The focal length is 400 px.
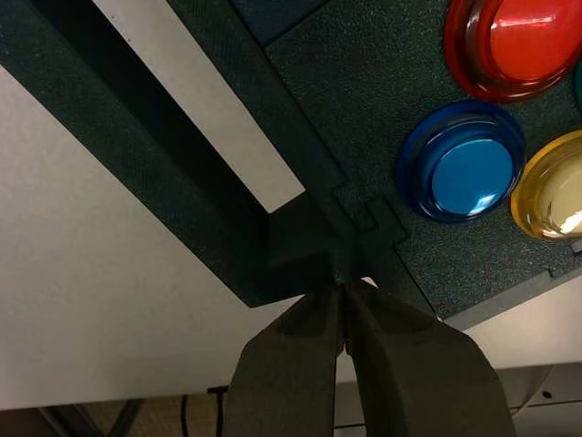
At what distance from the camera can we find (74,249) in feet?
0.730

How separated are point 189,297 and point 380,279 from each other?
15.0 cm

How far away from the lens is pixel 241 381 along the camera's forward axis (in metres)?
0.071

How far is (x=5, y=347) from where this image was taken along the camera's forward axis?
25.9cm

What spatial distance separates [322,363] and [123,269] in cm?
18.4

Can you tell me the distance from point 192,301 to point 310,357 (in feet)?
0.583

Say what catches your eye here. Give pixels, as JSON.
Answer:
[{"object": "red button", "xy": [534, 41]}]

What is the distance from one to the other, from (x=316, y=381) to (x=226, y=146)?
0.145 meters

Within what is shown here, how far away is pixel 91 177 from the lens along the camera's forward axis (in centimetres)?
20.1

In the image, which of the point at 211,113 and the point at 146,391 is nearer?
the point at 211,113

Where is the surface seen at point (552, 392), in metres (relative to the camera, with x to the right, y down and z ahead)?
(0.313, 0.209, 0.447)

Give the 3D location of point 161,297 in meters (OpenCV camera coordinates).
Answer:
(-0.077, 0.047, 0.241)

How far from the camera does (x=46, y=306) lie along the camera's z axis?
24.2 cm

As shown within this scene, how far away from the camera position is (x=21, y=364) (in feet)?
0.874

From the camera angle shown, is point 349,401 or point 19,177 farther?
point 349,401

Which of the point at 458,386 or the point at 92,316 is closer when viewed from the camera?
the point at 458,386

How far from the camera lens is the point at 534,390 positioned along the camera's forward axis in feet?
1.461

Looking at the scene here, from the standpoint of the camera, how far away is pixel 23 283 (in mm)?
233
